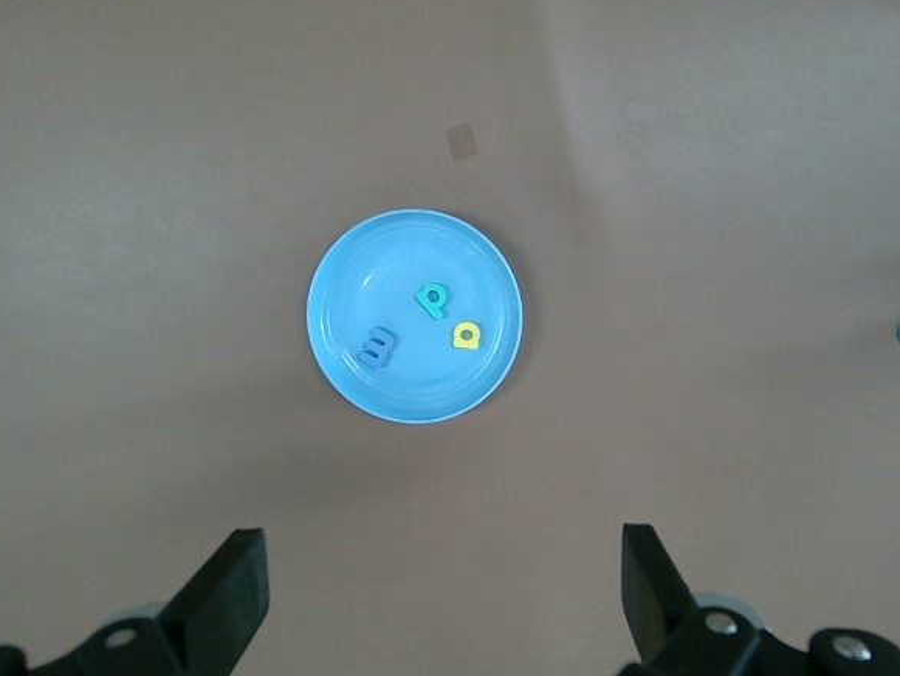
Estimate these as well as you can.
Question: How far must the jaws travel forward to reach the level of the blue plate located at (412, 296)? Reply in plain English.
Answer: The along-axis distance from the fingertips to the blue plate located at (412, 296) works out to 40.8 cm.

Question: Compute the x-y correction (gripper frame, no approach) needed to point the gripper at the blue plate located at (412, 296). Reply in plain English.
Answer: The horizontal and vertical correction to target the blue plate located at (412, 296) is 5.9 cm left and 4.0 cm up.

